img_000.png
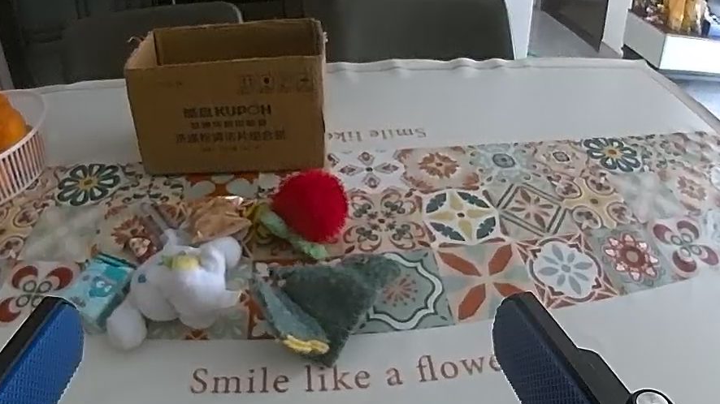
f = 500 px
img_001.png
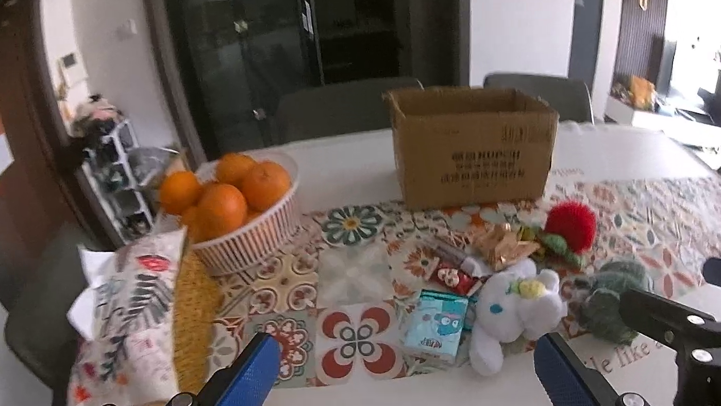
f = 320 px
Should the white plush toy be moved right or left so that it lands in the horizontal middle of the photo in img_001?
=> left
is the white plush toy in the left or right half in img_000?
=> left
